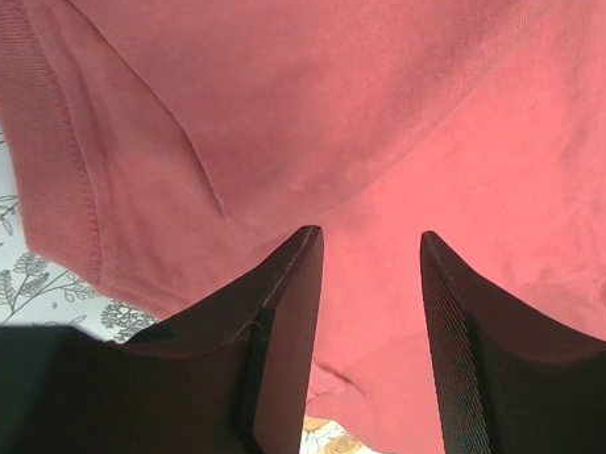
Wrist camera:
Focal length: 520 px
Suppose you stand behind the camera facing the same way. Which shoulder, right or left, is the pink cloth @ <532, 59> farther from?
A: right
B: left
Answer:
B
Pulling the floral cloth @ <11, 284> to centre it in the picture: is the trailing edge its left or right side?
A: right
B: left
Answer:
B
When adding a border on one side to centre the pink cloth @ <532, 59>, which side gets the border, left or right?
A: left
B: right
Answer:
B
